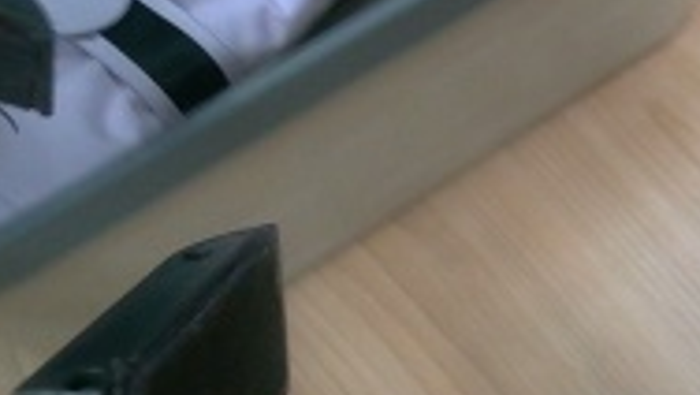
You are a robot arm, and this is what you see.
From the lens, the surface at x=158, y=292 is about 81 mm away.
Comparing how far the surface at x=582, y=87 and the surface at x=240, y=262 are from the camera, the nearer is the surface at x=240, y=262.
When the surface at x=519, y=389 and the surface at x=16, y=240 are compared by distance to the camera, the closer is the surface at x=16, y=240.
